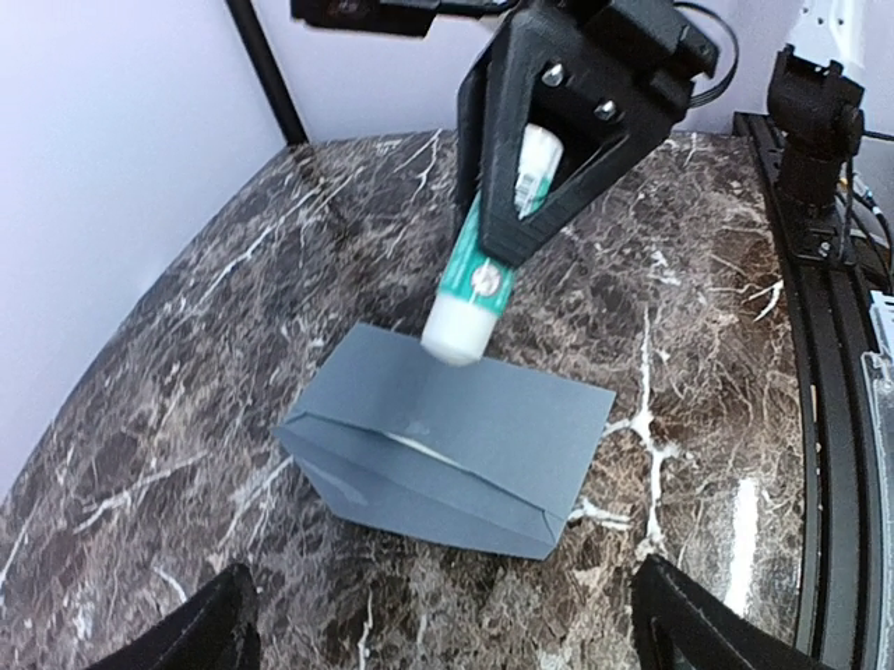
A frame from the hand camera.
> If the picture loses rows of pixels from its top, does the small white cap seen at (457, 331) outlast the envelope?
no
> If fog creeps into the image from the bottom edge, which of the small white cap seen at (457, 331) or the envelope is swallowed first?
the envelope
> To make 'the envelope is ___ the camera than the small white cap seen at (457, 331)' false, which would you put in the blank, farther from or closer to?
closer to
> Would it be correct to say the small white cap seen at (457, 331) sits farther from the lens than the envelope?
no
